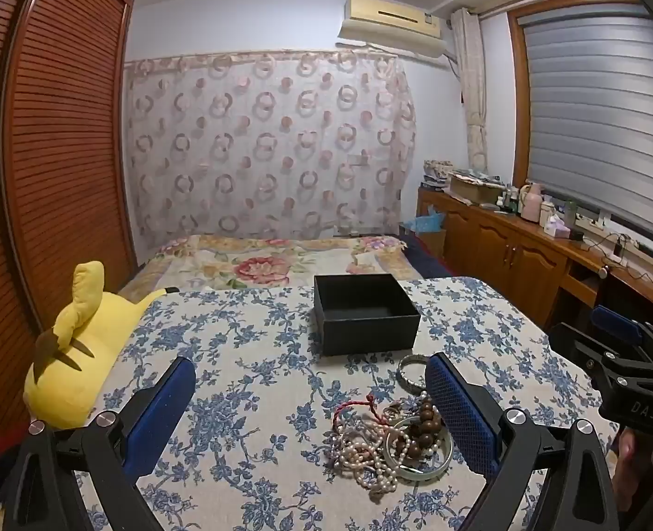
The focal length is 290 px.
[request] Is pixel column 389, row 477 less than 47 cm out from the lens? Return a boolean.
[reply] True
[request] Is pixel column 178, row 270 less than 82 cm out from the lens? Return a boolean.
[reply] False
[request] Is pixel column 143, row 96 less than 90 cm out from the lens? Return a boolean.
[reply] False
